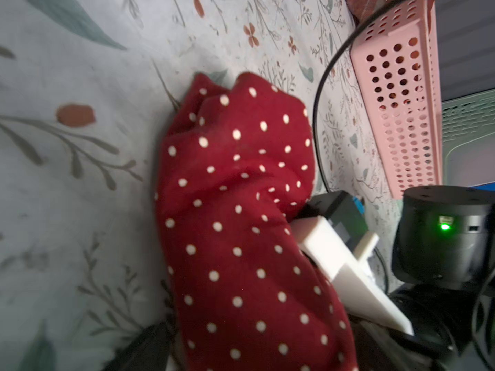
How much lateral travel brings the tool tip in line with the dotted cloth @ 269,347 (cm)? The sideways correction needed to align the end effector with the dotted cloth @ 269,347 is 0.4 centimeters right.
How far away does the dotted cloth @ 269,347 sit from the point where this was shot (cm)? Looking through the camera, the dotted cloth @ 269,347 is about 8.3 centimeters away.
